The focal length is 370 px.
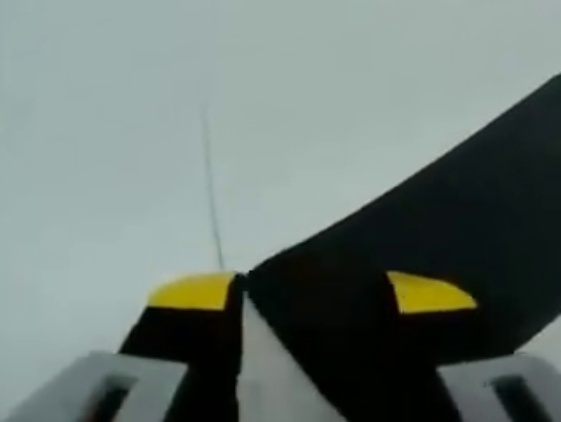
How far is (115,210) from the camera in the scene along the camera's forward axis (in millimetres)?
157

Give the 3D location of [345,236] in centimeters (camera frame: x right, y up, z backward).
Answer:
(2.7, -1.1, -15.2)

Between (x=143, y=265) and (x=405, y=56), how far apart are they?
187mm

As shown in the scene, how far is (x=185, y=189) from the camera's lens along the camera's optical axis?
6.42 inches

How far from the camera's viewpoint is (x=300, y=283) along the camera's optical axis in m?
0.14

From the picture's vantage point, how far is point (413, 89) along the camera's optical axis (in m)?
0.19

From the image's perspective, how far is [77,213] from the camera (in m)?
0.15

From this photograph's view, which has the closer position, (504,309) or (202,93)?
(504,309)

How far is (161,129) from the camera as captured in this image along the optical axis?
0.577ft

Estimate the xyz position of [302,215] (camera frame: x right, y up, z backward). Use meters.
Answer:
(0.009, -0.002, -0.159)

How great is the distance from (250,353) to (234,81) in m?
0.14

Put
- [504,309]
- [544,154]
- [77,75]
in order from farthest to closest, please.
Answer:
[77,75]
[544,154]
[504,309]

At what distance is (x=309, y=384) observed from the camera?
12.9cm

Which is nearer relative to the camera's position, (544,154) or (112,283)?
(112,283)

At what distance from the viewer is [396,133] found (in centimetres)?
17.7

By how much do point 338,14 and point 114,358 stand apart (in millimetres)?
232

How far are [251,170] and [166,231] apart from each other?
4.8 centimetres

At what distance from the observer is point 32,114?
178 millimetres

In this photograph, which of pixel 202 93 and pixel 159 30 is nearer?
pixel 202 93

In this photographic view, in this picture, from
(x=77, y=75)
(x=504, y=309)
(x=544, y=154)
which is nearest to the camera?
(x=504, y=309)

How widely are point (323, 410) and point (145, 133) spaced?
150 mm

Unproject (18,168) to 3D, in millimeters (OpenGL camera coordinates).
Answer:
(-143, 13, -163)

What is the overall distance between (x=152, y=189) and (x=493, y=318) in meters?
0.16
